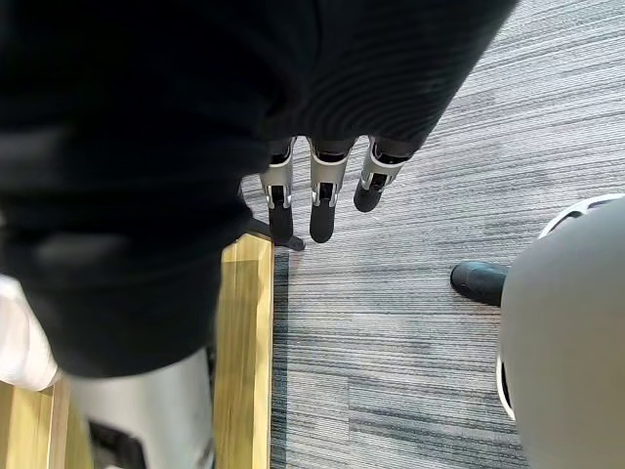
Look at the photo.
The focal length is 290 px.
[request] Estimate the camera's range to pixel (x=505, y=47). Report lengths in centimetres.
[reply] I'd say 51.7 centimetres.
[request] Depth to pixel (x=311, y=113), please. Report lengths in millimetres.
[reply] Looks like 68 millimetres.
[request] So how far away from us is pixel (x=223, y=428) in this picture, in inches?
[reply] Depth: 22.0 inches.
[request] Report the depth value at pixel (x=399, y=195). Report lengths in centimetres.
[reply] Estimated at 57.1 centimetres.
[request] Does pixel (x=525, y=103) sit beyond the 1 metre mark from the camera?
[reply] Nope.
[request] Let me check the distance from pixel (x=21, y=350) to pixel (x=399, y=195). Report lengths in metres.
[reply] Close to 0.563 metres.
